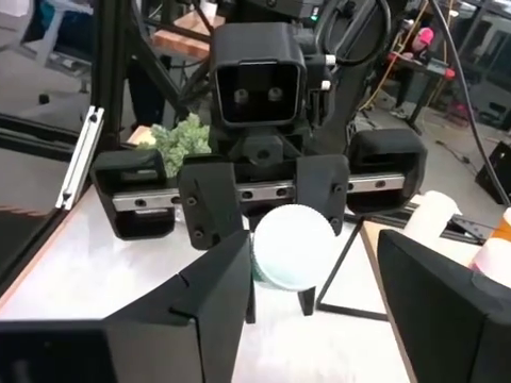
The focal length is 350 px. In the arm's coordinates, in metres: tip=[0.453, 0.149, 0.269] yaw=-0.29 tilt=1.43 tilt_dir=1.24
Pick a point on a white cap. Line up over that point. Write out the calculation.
White cap: pixel (292, 247)
Spot straight below the gripper: (324, 248)
Offset right in the image: about -0.011 m
Offset up in the image: about -0.003 m
Image right, in the arm's axes = (cos(yaw), sin(yaw)) = (cos(-0.29), sin(-0.29)) = (0.958, -0.286)
Image up, in the arm's axes = (-sin(yaw), cos(yaw)) = (0.286, 0.958)
Move = offset right * image right + offset up * image up = -0.011 * (0.958, -0.286) + (-0.003) * (0.286, 0.958) = (-0.011, 0.000) m
Goal = tip + move = (0.453, 0.149) + (-0.011, 0.000) = (0.442, 0.149) m
Distance to move = sqrt((-0.011)^2 + 0.000^2) = 0.011 m
Lined up before the move (within 0.02 m)? 0.011 < 0.02, so yes
